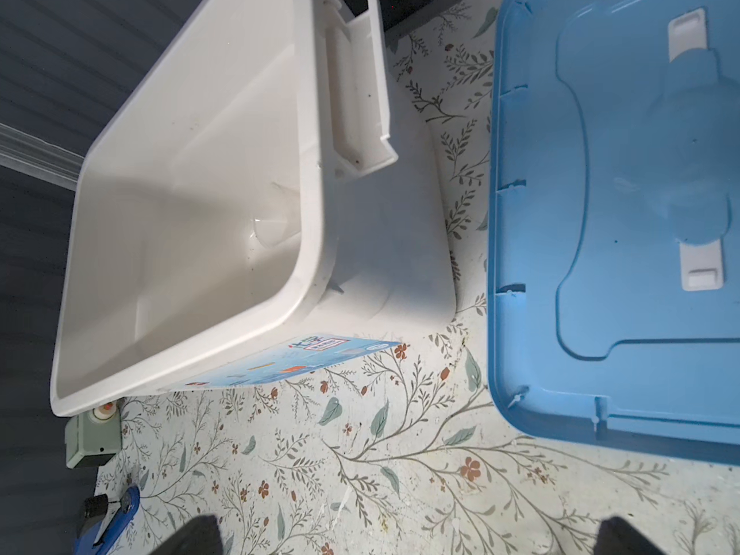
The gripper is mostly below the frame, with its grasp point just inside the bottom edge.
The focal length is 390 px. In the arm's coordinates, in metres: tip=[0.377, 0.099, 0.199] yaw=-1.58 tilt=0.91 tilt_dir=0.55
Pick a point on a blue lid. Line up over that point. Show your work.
Blue lid: pixel (736, 155)
Spot straight below the gripper: (570, 469)
Error right in the picture ≈ 0.109 m
Error up in the picture ≈ 0.160 m
Picture right, in the arm's axes = (cos(yaw), sin(yaw)) = (cos(-1.58), sin(-1.58)) = (-0.009, -1.000)
Picture up, in the arm's axes = (-sin(yaw), cos(yaw)) = (1.000, -0.009)
Move = error right * picture right + error up * picture up = 0.109 * (-0.009, -1.000) + 0.160 * (1.000, -0.009) = (0.159, -0.110) m
Goal = tip + move = (0.377, 0.099) + (0.159, -0.110) = (0.536, -0.011) m
Distance to move = sqrt(0.159^2 + (-0.110)^2) = 0.193 m
Lined up before the move (within 0.02 m)? 0.193 >= 0.02, so no
